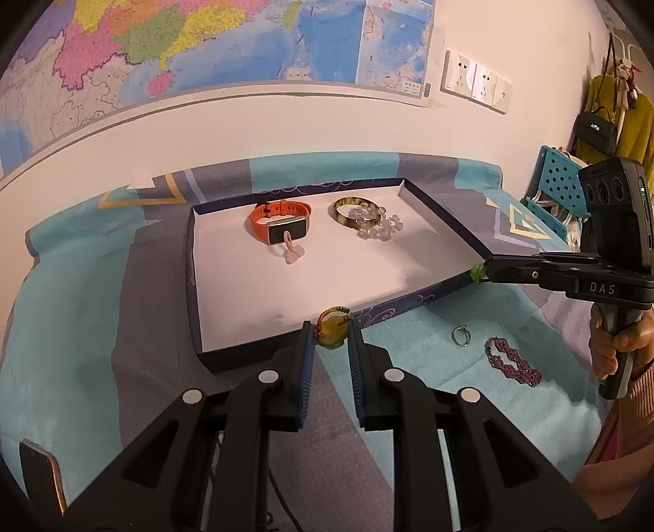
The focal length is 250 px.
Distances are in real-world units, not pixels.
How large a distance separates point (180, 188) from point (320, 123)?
223 mm

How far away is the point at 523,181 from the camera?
648 millimetres

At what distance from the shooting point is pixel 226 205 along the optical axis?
268mm

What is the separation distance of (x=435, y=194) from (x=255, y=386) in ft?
1.300

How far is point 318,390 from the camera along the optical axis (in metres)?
0.158

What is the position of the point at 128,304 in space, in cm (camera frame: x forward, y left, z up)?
(17.9, 19.0, -3.8)

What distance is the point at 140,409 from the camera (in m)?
0.118

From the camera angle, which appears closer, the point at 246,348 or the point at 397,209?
the point at 246,348

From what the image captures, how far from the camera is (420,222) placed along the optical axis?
32.2cm

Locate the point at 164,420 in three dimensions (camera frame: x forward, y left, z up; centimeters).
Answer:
(5.2, 4.9, -4.7)

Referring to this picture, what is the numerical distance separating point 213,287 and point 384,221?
21.2 cm

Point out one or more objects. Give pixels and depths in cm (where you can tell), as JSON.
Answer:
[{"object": "orange watch", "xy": [282, 227], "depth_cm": 24.7}, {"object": "pink charm", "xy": [292, 254], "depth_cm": 24.4}, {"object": "purple beaded bracelet", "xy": [513, 362]}, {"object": "clear bead bracelet", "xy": [378, 223]}, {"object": "small ring", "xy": [333, 327]}, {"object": "silver ring", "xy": [461, 336]}]

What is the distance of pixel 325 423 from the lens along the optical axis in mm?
141

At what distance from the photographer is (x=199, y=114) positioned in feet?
0.842

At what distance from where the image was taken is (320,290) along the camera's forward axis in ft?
0.721

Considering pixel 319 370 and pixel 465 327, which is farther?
pixel 465 327

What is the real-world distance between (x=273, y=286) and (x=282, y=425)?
0.159 m

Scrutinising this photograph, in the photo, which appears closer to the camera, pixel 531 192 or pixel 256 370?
pixel 256 370
